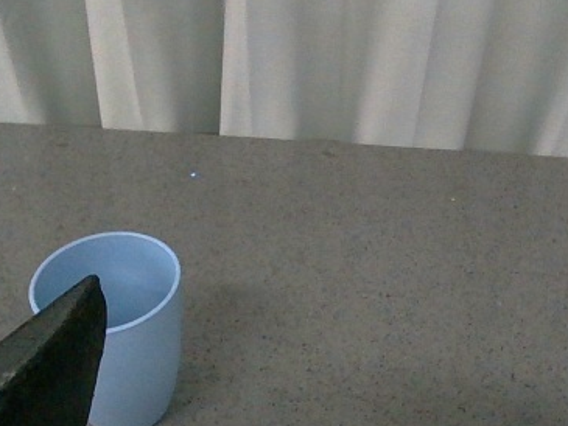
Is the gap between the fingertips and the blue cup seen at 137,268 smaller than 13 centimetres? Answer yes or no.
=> no
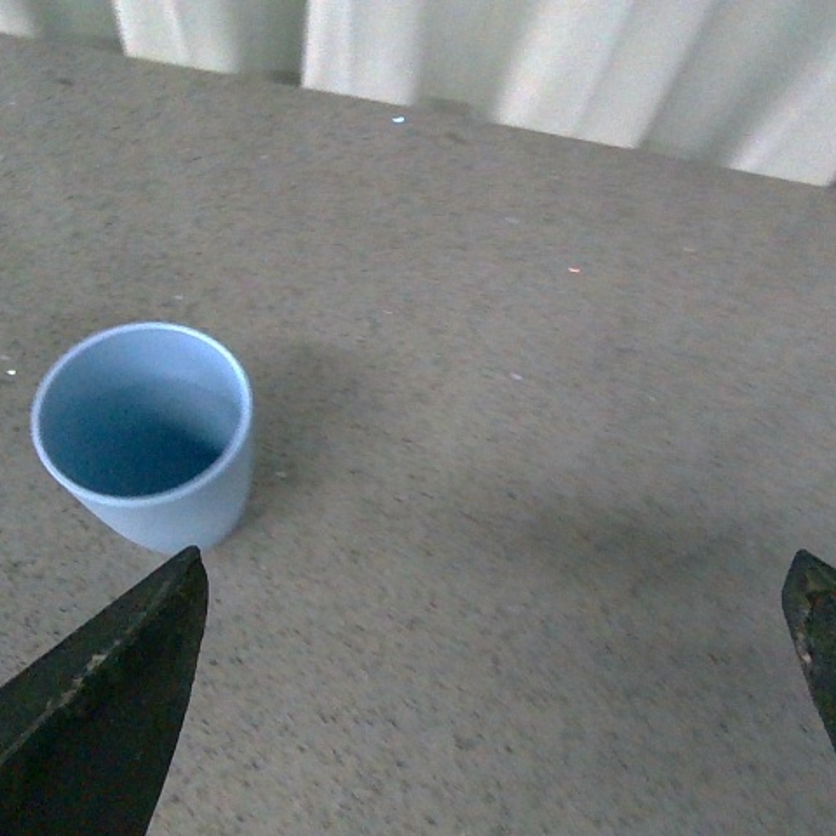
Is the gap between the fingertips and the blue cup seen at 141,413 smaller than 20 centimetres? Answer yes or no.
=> no
